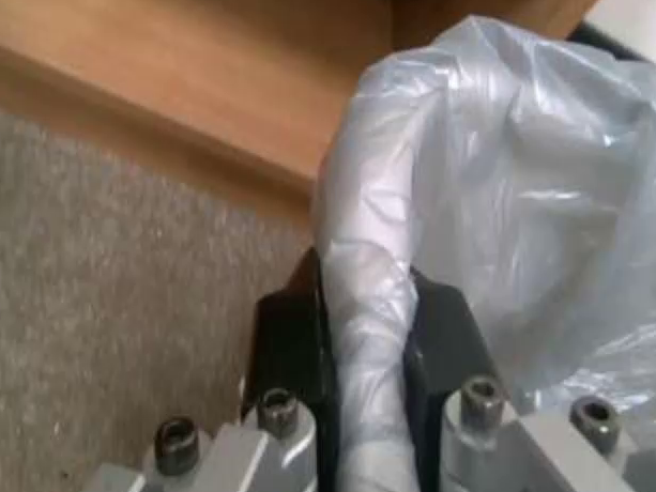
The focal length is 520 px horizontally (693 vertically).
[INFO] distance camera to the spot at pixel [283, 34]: 397 mm
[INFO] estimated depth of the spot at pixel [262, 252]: 419 mm
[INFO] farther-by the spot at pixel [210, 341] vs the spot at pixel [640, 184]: 224 mm
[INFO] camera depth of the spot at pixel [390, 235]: 115 mm
